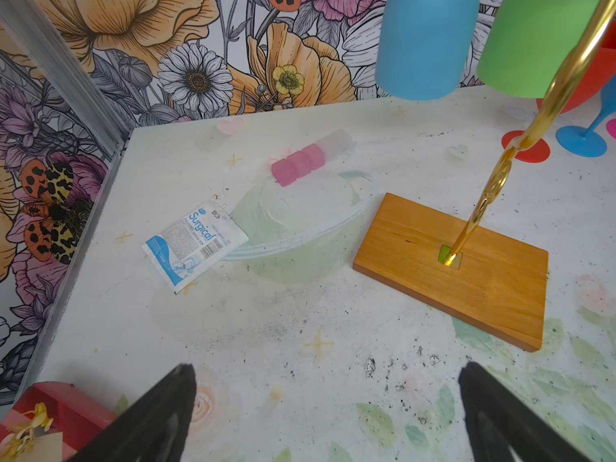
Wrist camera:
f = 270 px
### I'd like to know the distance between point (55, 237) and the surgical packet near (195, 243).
roughly 8.9 in

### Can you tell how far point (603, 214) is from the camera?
roughly 14.0 in

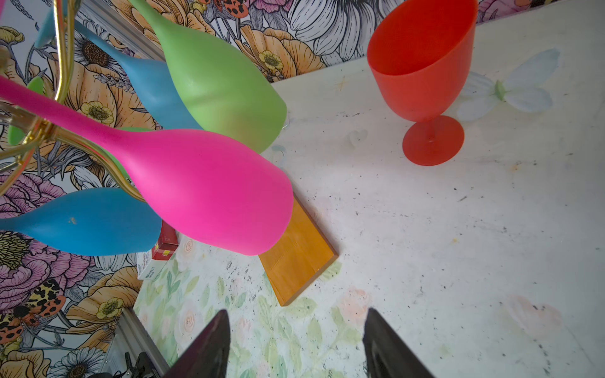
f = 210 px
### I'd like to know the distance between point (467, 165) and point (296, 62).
roughly 16.9 in

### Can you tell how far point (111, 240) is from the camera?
roughly 9.3 in

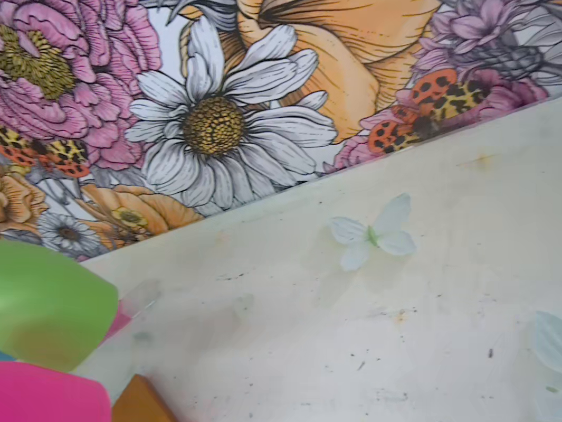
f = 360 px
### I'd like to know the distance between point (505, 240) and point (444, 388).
roughly 5.7 in

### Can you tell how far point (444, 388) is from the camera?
roughly 11.5 in

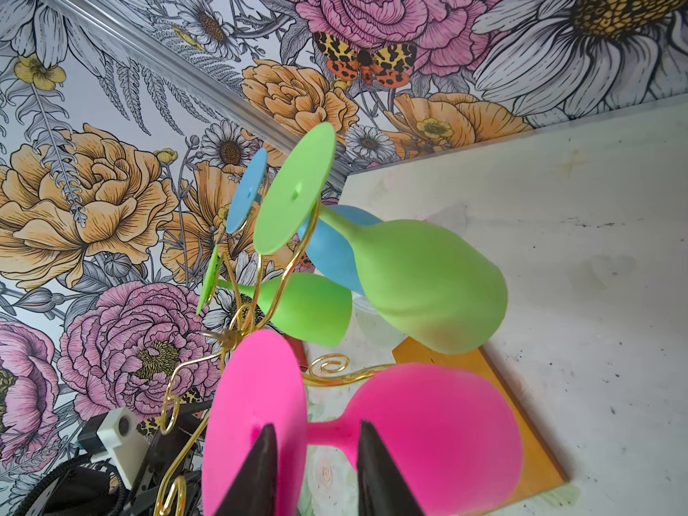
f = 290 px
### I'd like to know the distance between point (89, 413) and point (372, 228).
roughly 30.4 in

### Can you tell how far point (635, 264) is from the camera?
roughly 12.3 in

